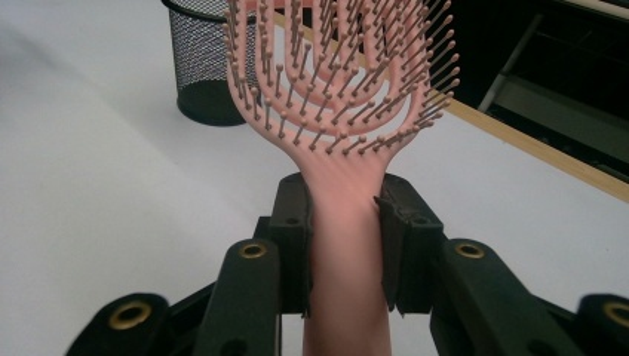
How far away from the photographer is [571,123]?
1430 mm

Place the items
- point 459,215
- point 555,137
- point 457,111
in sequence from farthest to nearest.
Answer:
point 555,137 → point 457,111 → point 459,215

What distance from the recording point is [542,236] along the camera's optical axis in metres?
0.270

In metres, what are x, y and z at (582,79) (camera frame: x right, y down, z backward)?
(1.140, -0.419, -1.360)

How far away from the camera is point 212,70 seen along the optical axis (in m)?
0.271

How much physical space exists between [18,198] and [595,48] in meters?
1.805

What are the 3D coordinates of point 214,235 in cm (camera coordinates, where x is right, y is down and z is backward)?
(-6.6, 3.8, -21.5)

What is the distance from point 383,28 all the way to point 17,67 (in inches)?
15.19

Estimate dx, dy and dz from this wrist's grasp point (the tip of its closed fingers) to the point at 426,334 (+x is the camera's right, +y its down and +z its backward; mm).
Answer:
(58, 86, -78)

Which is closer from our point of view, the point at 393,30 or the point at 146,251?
the point at 393,30

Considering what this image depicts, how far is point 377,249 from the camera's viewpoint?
8.9cm

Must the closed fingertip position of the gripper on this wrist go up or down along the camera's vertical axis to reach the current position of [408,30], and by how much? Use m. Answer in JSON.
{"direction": "up", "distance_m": 0.050}

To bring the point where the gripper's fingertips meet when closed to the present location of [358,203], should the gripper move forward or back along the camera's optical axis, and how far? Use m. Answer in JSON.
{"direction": "back", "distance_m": 0.022}

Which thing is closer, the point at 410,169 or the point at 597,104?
the point at 410,169

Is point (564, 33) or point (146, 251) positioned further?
point (564, 33)

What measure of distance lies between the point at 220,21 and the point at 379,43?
0.618 ft

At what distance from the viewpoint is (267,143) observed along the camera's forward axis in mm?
301

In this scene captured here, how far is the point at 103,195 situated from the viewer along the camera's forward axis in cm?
22.2

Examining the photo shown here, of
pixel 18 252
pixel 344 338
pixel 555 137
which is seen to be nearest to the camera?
pixel 344 338

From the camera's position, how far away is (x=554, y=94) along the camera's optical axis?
142.7 centimetres

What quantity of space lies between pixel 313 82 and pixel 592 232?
12.77 inches

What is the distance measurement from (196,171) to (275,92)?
7.32 inches

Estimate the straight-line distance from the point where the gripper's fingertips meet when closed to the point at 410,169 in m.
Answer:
0.215

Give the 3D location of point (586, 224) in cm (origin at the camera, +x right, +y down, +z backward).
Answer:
(24.9, 4.3, -29.2)

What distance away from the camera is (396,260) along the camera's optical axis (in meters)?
0.077

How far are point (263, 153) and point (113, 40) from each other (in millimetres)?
272

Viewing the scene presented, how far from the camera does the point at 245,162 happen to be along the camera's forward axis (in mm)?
275
